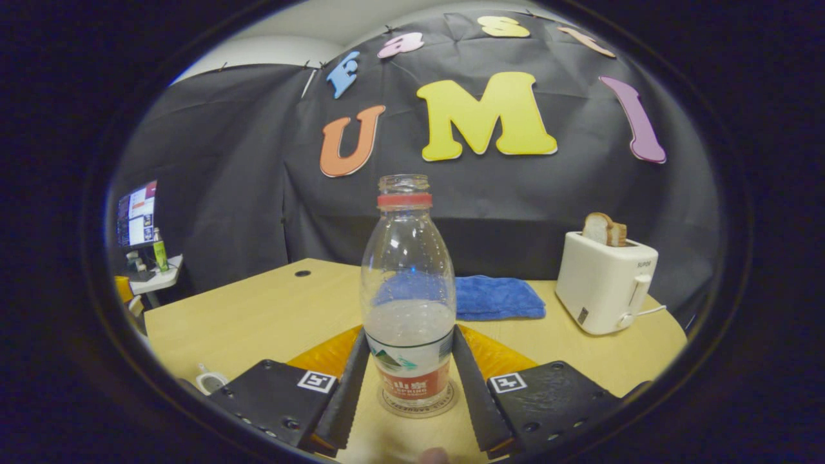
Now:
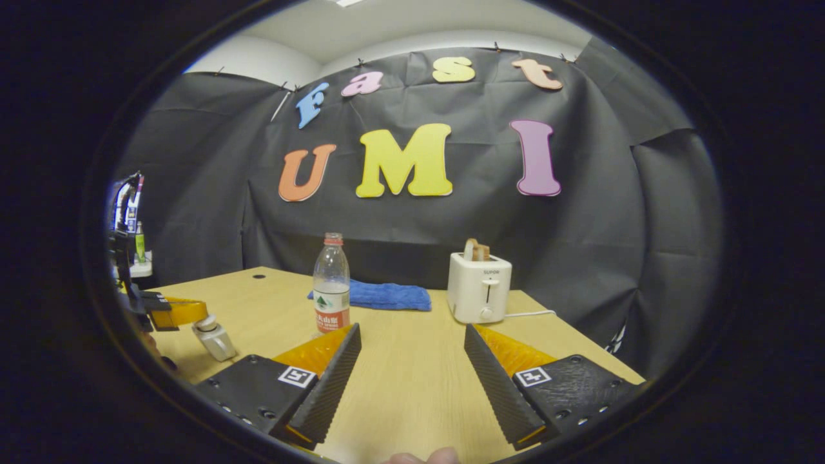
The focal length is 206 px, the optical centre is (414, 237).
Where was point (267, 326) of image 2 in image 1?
hidden
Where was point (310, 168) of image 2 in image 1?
[357, 135]
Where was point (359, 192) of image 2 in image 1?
[428, 155]
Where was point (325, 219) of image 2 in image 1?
hidden
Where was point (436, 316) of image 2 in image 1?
[554, 326]
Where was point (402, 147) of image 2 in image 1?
[477, 97]
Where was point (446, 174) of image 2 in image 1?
[545, 128]
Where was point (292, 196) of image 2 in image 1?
[338, 170]
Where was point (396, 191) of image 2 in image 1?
[479, 149]
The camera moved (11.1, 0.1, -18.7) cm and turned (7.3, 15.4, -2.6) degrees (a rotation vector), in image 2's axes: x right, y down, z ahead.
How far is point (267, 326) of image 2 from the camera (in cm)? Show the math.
Same point in image 1: hidden, so can't triangulate
Depth ≈ 32.1 cm
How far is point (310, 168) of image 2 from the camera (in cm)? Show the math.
Same point in image 1: (357, 135)
Lens distortion: too large to triangulate
Depth ≈ 83.0 cm
